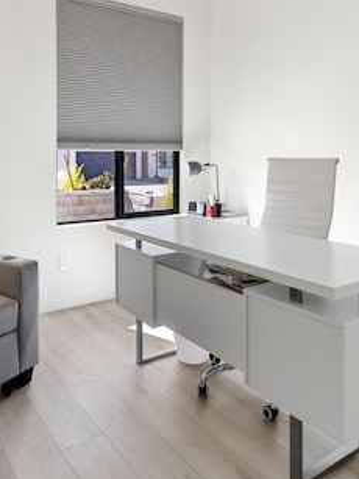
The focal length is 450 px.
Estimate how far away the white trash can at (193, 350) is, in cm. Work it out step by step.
Endpoints: (174, 340), (209, 360)
Physical size ≈ 23.7 cm
Size in the image = sqrt((209 - 174)^2 + (360 - 340)^2) = 40 px
Distance = focal length * physical size / size in the image = 450 * 23.7 / 40 = 266.6 cm
